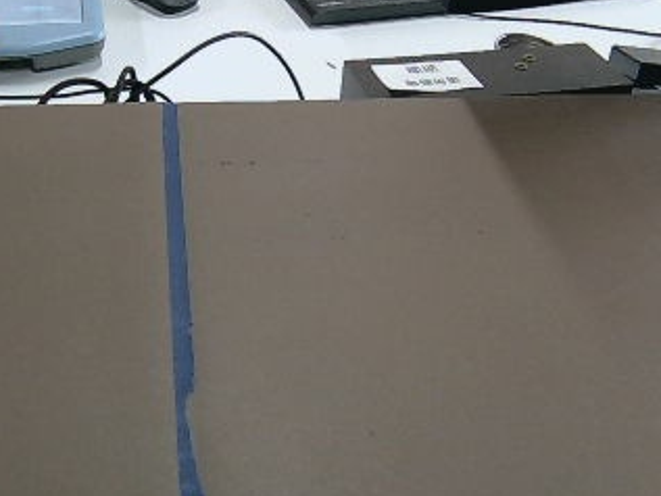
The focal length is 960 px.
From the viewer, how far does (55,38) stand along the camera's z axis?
0.86 m

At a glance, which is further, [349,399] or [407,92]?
[407,92]

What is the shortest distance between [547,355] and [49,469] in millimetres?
241

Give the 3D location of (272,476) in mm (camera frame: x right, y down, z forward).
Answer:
(-24, 95, 405)

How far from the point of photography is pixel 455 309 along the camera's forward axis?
0.50 m

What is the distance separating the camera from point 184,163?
58.7cm

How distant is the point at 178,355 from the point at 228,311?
0.04m

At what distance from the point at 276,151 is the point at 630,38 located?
58.2 centimetres

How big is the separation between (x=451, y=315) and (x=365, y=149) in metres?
0.16

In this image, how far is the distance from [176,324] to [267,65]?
19.74 inches

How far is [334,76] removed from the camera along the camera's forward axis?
0.92 m

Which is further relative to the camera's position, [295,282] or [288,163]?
[288,163]

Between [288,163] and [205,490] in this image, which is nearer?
[205,490]

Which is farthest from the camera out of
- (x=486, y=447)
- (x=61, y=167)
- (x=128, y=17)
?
(x=128, y=17)

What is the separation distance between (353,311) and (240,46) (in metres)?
0.53

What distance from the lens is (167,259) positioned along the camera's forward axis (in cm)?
51.3

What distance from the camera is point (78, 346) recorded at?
454mm

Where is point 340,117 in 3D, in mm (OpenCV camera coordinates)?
(7, -88, 646)

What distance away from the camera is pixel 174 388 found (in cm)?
43.9

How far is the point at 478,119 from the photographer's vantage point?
660 millimetres

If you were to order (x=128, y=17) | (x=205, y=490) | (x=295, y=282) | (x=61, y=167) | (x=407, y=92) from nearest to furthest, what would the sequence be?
(x=205, y=490) → (x=295, y=282) → (x=61, y=167) → (x=407, y=92) → (x=128, y=17)

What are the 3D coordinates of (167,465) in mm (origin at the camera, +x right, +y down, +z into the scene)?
(-68, 91, 405)

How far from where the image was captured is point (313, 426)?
430 mm
